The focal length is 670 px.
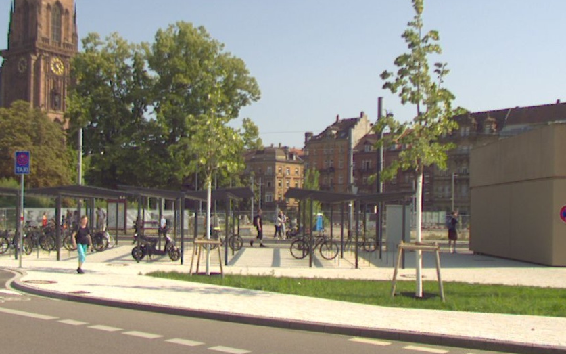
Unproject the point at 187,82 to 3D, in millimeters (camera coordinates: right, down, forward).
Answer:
(-9132, -8619, 63396)

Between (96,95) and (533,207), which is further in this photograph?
(96,95)

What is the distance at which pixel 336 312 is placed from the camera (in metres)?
10.8

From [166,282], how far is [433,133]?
23.1 feet

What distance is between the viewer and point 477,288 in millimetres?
18470

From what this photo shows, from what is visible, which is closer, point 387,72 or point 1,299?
point 1,299

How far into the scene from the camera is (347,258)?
2763 cm

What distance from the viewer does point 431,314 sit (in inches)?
435

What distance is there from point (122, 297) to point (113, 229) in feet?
108

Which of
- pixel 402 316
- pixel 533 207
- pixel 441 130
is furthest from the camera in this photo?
pixel 533 207

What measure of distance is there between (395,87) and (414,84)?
0.54 metres

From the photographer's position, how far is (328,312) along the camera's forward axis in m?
10.8

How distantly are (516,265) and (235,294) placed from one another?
13951 mm

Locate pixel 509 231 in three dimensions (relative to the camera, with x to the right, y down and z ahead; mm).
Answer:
(8475, 2029, 26993)

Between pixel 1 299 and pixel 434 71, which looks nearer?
pixel 1 299

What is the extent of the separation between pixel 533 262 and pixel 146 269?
1341cm

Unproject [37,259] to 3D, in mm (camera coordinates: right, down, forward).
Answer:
(-8769, 2863, 23095)

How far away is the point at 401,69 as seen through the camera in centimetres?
1369

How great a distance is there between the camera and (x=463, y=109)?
13.7 m

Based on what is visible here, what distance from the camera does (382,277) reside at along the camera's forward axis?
20.7 meters

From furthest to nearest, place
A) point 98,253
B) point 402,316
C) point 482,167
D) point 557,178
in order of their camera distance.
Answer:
point 482,167, point 98,253, point 557,178, point 402,316

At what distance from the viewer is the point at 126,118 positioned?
6742 cm

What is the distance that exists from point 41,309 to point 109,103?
59.5 meters
